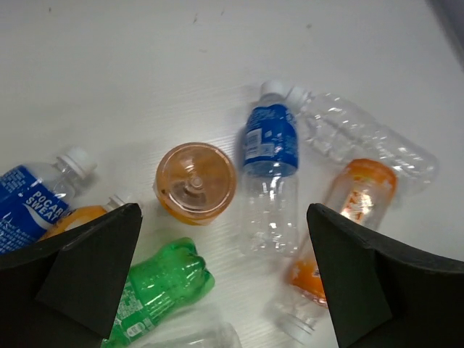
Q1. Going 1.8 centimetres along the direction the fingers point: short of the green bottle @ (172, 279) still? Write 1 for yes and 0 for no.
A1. 0

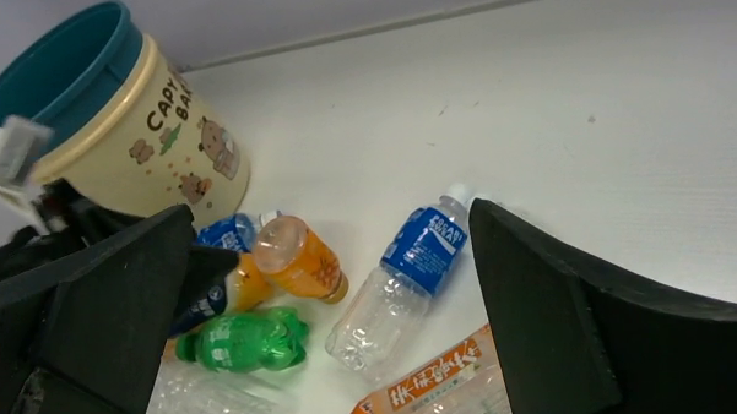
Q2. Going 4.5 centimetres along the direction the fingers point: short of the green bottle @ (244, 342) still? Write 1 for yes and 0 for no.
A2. 1

